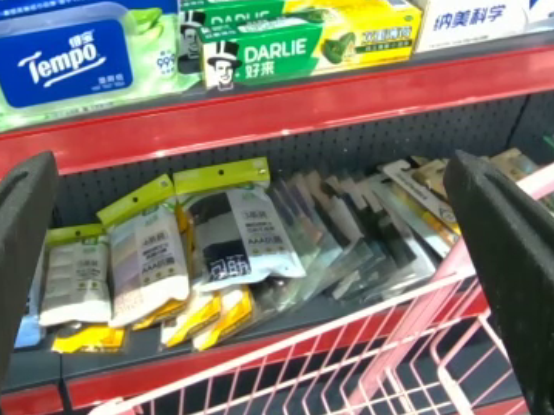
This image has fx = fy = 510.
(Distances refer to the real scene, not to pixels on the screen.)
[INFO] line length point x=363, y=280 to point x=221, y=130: 47.4 cm
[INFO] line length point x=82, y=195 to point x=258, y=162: 29.6 cm
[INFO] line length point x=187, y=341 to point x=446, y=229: 46.2 cm
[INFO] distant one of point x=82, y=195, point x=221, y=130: Point x=82, y=195
